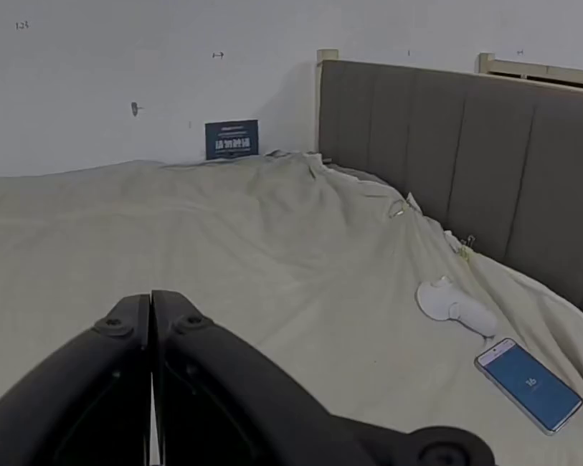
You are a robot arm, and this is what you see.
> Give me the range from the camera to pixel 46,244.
The camera is 681 mm from pixel 46,244.
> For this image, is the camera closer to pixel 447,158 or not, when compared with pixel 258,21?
Yes
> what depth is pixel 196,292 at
Roughly 611 mm from the viewpoint.
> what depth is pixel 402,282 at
Approximately 645 mm.
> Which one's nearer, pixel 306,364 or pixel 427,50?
Pixel 306,364, by the look of it.
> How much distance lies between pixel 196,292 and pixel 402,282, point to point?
Roughly 316 mm.
